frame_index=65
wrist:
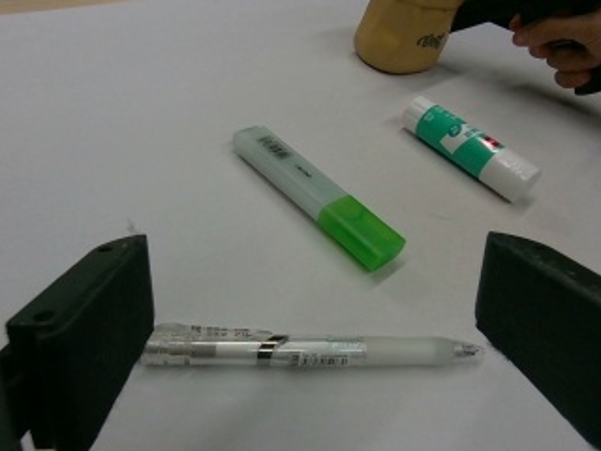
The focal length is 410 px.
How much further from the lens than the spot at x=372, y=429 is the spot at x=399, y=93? 8.2 in more distance.
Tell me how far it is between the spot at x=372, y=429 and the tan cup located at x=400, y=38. It comes to 12.6 in.
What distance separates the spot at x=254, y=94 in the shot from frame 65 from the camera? Close to 12.2 in.
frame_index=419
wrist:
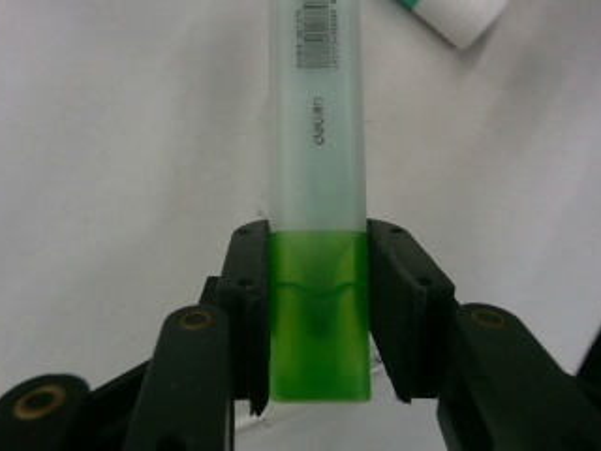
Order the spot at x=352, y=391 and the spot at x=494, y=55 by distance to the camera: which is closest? The spot at x=352, y=391 is closest.
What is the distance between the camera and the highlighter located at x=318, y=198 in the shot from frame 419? 3.4 in.
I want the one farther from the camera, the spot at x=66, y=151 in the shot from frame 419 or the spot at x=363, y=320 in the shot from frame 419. The spot at x=66, y=151 in the shot from frame 419 is the more distant one.
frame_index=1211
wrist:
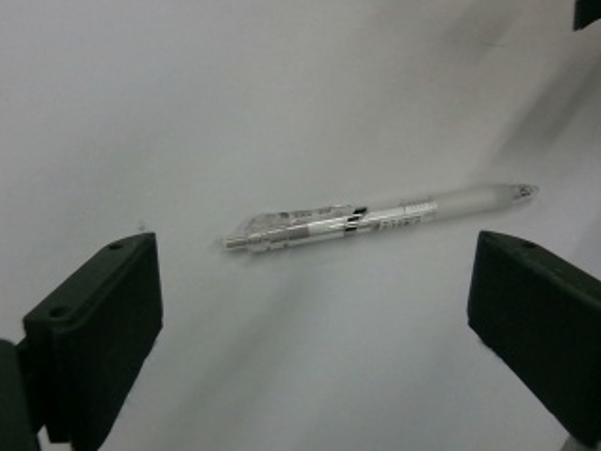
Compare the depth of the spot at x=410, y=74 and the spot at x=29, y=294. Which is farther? The spot at x=410, y=74 is further away.
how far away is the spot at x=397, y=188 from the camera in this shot Estimated at 7.7 in.
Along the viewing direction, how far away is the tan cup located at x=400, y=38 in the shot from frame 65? Close to 14.0 in.
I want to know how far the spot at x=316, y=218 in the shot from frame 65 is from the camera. The spot at x=316, y=218 in the shot from frame 65 sits about 8.4 in away.
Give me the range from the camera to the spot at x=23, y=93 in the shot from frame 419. Around 5.6 in.
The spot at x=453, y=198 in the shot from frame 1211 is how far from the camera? The camera is 7.5 in from the spot at x=453, y=198 in the shot from frame 1211.
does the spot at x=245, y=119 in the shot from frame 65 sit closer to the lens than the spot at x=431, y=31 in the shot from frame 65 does yes
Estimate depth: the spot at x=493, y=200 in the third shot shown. Around 7.6 in.
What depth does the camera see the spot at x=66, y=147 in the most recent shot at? It's 7.3 in away.
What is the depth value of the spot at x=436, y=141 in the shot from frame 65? It's 11.2 in away.
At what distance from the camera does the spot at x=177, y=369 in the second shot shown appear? That's 2.2 in.
